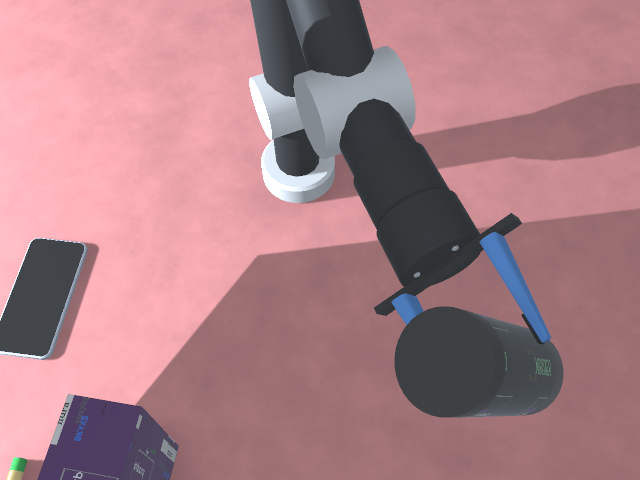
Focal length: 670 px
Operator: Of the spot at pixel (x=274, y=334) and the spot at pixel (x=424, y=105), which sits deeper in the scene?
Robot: I'd go with the spot at pixel (x=424, y=105).
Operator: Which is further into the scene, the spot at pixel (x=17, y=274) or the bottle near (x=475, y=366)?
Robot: The spot at pixel (x=17, y=274).
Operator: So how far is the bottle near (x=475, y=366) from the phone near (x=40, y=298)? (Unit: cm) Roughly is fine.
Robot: 61 centimeters or so.
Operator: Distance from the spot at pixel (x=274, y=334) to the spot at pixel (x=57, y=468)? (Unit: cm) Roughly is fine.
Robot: roughly 29 centimeters
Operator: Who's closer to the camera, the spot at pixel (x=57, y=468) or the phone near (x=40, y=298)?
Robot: The nearer one is the spot at pixel (x=57, y=468).
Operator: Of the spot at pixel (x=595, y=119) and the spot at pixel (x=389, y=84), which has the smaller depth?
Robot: The spot at pixel (x=389, y=84).
